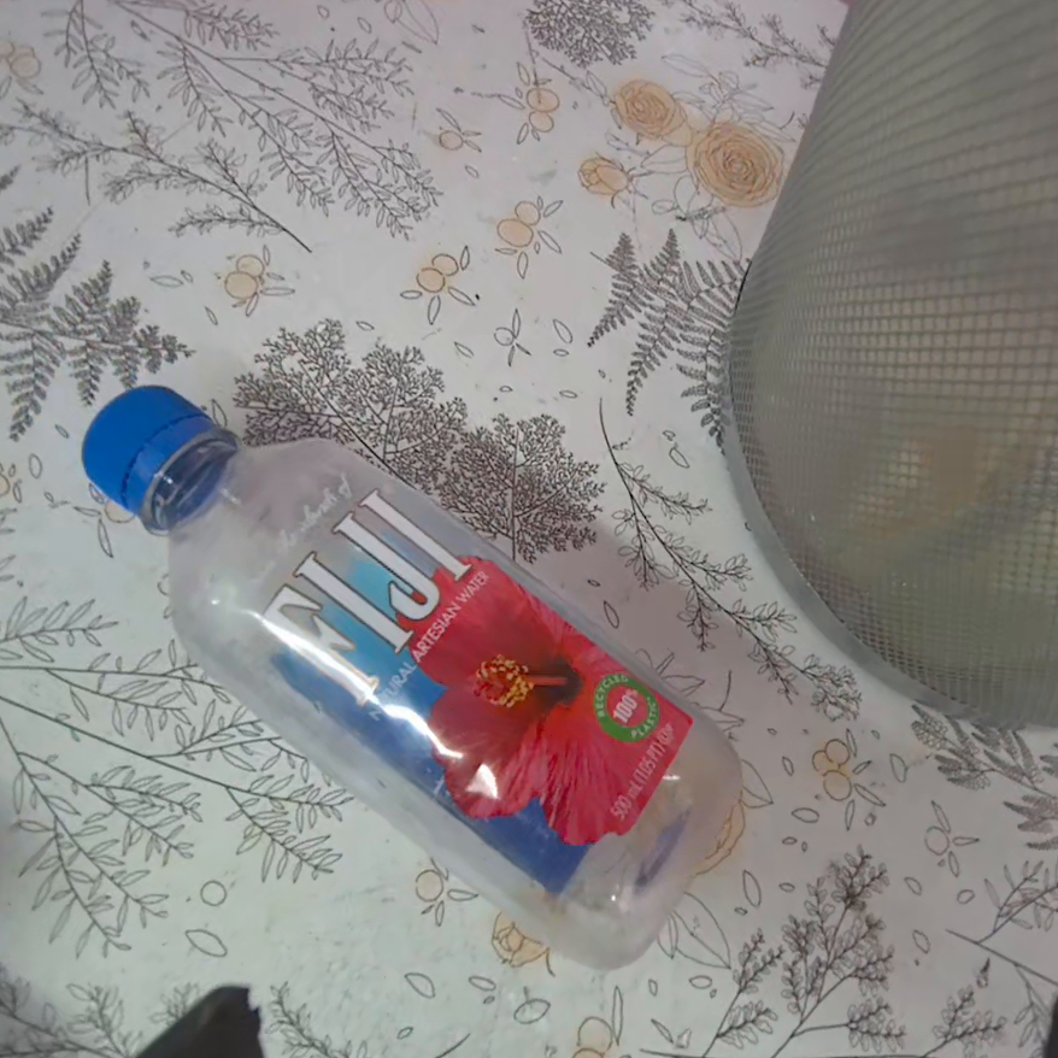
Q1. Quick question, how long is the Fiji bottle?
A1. Approximately 7.1in.

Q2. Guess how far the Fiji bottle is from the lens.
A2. Close to 7.1in.

